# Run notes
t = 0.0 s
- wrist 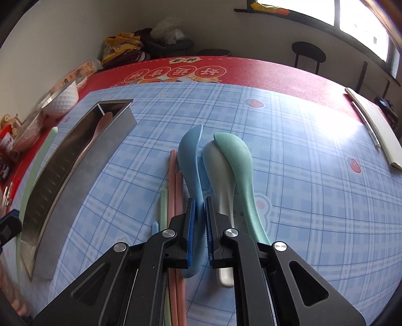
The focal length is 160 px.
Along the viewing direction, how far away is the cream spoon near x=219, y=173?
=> ~13.5 cm.
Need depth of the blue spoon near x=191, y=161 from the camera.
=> ~13.4 cm.
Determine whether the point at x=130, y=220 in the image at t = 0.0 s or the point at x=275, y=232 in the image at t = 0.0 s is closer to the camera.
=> The point at x=275, y=232 in the image at t = 0.0 s.
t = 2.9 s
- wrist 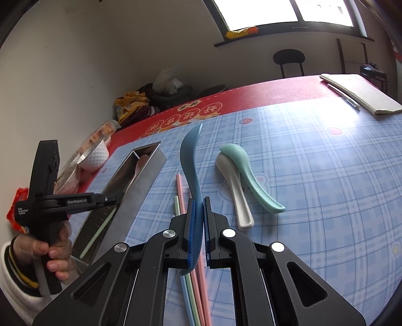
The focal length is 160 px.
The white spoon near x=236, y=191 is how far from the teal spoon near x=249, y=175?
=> ~2.4 cm.
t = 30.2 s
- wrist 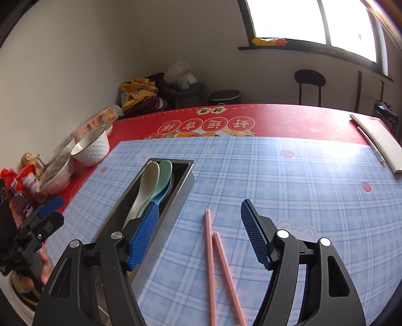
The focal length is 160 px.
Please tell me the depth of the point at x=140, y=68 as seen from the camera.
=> ~103.2 cm.
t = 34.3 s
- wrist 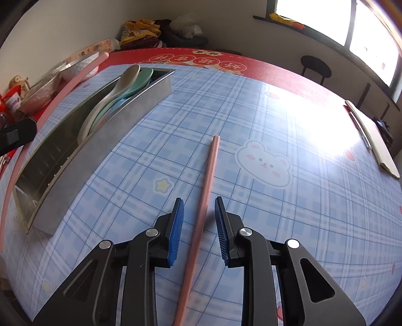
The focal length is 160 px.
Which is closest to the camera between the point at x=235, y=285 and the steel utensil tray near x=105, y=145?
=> The point at x=235, y=285.
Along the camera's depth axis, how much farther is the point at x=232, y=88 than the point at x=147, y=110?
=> ~5.3 cm.
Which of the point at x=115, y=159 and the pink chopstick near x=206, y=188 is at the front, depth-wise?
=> The pink chopstick near x=206, y=188.
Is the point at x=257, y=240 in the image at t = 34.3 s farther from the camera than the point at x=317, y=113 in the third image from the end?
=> No.
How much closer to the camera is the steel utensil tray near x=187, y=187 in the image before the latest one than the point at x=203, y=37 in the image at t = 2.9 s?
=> 63.5 cm.
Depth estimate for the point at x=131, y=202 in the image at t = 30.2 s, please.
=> ~23.9 cm.
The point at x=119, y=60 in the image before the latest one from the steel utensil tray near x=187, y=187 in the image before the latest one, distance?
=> ~112.7 cm.
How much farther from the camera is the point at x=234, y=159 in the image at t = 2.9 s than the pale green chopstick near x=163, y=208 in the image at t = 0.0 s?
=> 6.9 cm.
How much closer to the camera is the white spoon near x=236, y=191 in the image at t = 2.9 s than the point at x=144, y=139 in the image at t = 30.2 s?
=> 26.4 cm.
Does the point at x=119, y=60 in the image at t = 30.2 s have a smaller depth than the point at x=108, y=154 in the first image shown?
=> No.
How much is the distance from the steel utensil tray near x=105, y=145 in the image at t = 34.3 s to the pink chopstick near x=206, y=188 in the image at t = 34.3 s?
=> ~11.9 cm.
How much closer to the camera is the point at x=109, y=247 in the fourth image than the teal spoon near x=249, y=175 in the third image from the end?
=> 12.6 cm.
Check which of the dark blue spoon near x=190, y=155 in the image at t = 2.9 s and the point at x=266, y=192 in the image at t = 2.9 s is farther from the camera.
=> The point at x=266, y=192 in the image at t = 2.9 s.
